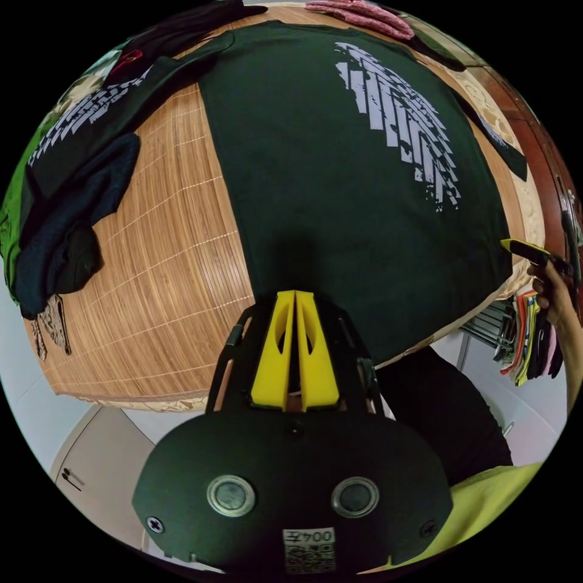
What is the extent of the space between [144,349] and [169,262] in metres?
0.15

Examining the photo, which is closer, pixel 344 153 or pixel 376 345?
pixel 344 153

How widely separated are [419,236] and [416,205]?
0.161 ft

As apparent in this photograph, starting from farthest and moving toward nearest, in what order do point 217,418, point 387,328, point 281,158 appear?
point 387,328 > point 281,158 > point 217,418

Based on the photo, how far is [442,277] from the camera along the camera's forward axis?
22.2 cm

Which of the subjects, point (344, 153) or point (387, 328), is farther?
point (387, 328)

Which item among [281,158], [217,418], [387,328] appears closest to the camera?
[217,418]

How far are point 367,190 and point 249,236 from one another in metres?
0.17

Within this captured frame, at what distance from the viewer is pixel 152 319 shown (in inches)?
7.81

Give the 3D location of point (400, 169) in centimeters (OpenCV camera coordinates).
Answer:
(16.1, -19.5, 18.2)

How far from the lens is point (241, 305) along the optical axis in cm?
20.6

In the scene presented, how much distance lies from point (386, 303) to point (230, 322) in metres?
0.21

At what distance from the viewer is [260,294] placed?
0.20 metres

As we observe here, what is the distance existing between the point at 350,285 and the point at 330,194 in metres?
0.12

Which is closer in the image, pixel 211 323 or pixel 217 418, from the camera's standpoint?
pixel 217 418

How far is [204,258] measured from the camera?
0.19 metres

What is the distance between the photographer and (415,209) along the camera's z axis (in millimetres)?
198

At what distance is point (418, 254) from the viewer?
21.2 cm

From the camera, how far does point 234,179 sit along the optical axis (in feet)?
0.56

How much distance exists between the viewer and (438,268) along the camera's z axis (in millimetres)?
219

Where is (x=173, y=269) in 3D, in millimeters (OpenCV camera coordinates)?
(-157, -37, 188)

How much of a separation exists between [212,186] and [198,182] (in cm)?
2.1

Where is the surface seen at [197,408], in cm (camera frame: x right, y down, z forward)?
(-17.5, 19.8, 23.9)
